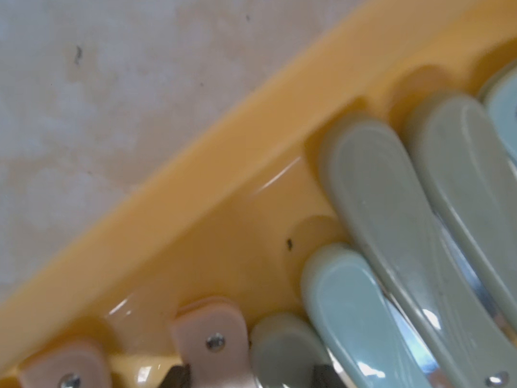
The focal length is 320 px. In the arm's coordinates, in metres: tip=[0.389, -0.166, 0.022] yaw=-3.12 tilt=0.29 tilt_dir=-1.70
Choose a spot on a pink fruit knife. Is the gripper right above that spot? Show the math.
Pink fruit knife: at (218, 385)
Going straight down, the gripper lands at: (238, 369)
Error right in the picture ≈ -0.006 m
Error up in the picture ≈ -0.002 m
Picture right, in the arm's axes = (cos(yaw), sin(yaw)) = (cos(-3.12), sin(-3.12)) = (-1.000, -0.022)
Picture up, in the arm's axes = (-sin(yaw), cos(yaw)) = (0.022, -1.000)
Move = error right * picture right + error up * picture up = -0.006 * (-1.000, -0.022) + (-0.002) * (0.022, -1.000) = (0.006, 0.002) m
Goal = tip + move = (0.389, -0.166) + (0.006, 0.002) = (0.395, -0.164) m
Distance to move = sqrt(0.006^2 + 0.002^2) = 0.006 m
Lined up (within 0.02 m)? 0.006 < 0.02, so yes
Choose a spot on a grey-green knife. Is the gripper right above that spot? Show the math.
Grey-green knife: at (284, 350)
Going straight down, the gripper lands at: (238, 369)
Error right in the picture ≈ 0.013 m
Error up in the picture ≈ 0.009 m
Picture right, in the arm's axes = (cos(yaw), sin(yaw)) = (cos(-3.12), sin(-3.12)) = (-1.000, -0.022)
Picture up, in the arm's axes = (-sin(yaw), cos(yaw)) = (0.022, -1.000)
Move = error right * picture right + error up * picture up = 0.013 * (-1.000, -0.022) + 0.009 * (0.022, -1.000) = (-0.013, -0.009) m
Goal = tip + move = (0.389, -0.166) + (-0.013, -0.009) = (0.376, -0.175) m
Distance to move = sqrt((-0.013)^2 + (-0.009)^2) = 0.016 m
Lined up (within 0.02 m)? 0.016 < 0.02, so yes
